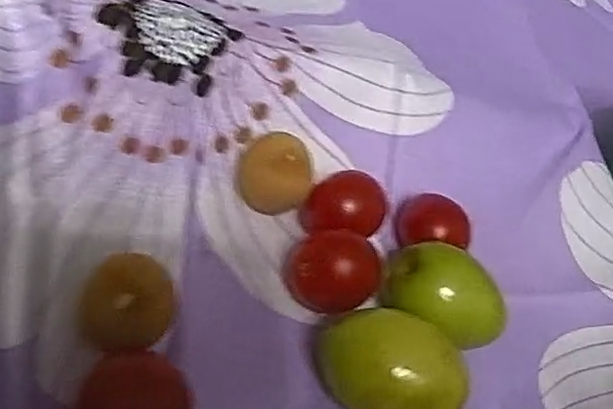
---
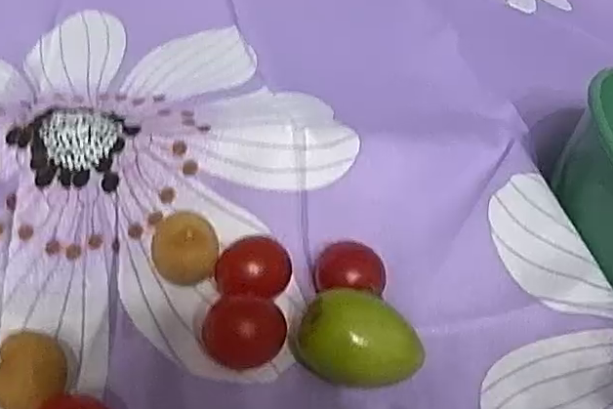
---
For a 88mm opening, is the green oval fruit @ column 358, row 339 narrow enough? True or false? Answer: true
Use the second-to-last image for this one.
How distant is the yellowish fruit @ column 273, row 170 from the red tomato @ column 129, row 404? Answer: About 94mm apart.
